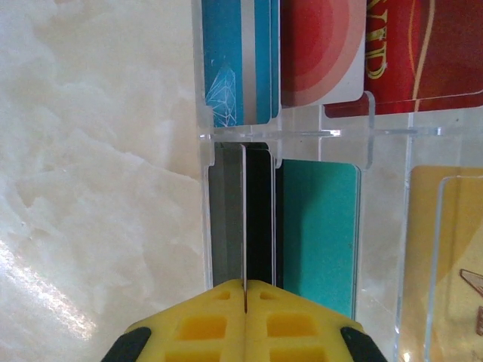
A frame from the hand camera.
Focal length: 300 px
Q: If the gripper were to line up with the red-with-white card at <324, 53>, would it shift left or right?
[A] right
[B] left
A: [A]
Q: Is the gripper more to the left than the yellow-orange card at <444, 248> is?
[A] No
[B] Yes
A: [B]
Q: For the tool to point directly at the blue card at <233, 60>, does it move up or down in the camera picture?
[A] up
[B] down
A: [A]
Q: How big is the gap between the gripper tips and the teal card at <317, 227>?
[A] 3.9 centimetres
[B] 6.4 centimetres
[C] 10.4 centimetres
A: [A]
Q: The blue card at <233, 60>, left or right of the fingertips, and how much? In centimeters, please.
A: 0.4 centimetres left
Q: in my own camera frame should I move up or down so I'm pointing straight at the red-with-white card at <324, 53>
[A] down
[B] up
A: [B]
Q: Along the approach direction, how far is the yellow-orange card at <444, 248> past the fingertips? In centimeters, please.
A: 1.3 centimetres
